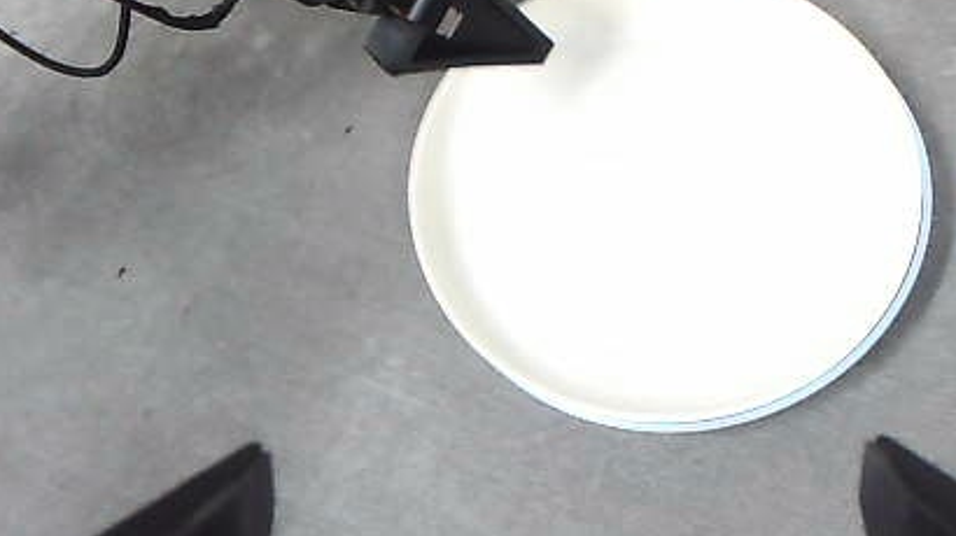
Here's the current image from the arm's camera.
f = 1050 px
**How far does the TCP still need to travel forward to reach the level of the white plate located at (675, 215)? Give it in cm. Roughly is fine.**
Still 31 cm.

**does the gripper's pointing line pass within 5 cm of the white plate**
no

